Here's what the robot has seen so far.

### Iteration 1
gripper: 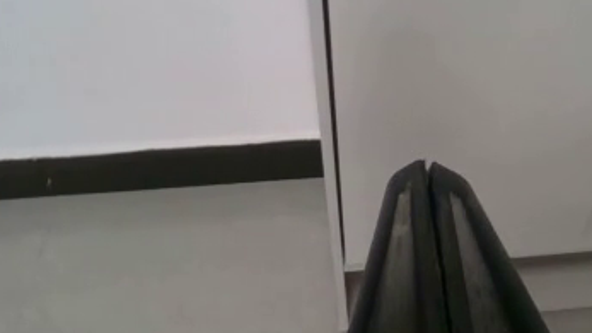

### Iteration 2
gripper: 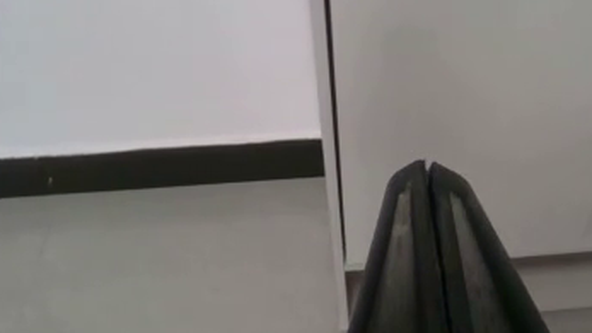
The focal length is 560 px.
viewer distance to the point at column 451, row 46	40.0 cm
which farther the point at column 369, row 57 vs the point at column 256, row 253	the point at column 256, row 253
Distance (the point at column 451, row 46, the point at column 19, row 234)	72.4 cm
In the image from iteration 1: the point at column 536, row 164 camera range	48.6 cm
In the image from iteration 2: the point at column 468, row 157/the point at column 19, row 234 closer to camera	the point at column 468, row 157
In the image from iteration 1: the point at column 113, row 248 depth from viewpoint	83.8 cm
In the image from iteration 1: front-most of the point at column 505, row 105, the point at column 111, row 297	the point at column 505, row 105
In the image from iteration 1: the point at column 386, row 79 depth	41.8 cm
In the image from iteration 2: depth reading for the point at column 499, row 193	51.2 cm
